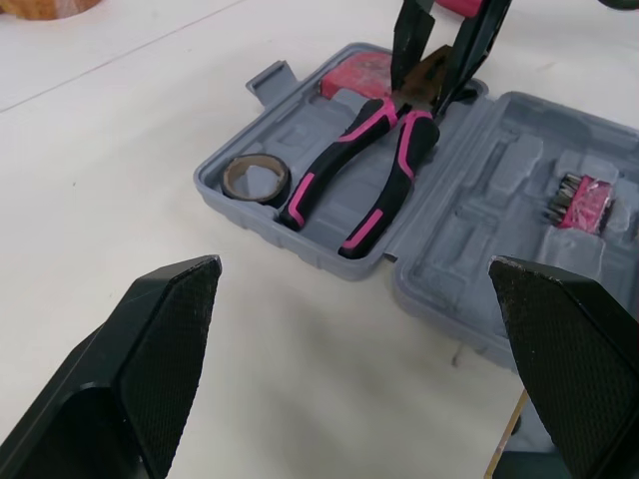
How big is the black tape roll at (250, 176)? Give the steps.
Physical size ≈ 4.1 cm
Edges: (224, 171), (290, 184)
Size in pixels = √((290 - 224)² + (184 - 171)²) = 67 px
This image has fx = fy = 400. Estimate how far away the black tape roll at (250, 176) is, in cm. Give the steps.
Depth = focal length × physical size / size in pixels = 400 × 4.1 / 67 = 24.5 cm
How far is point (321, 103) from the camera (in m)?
0.291
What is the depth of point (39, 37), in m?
0.373
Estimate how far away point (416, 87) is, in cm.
25.2
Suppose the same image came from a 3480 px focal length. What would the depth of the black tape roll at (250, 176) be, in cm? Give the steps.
Depth = focal length × physical size / size in pixels = 3480 × 4.1 / 67 = 213.0 cm
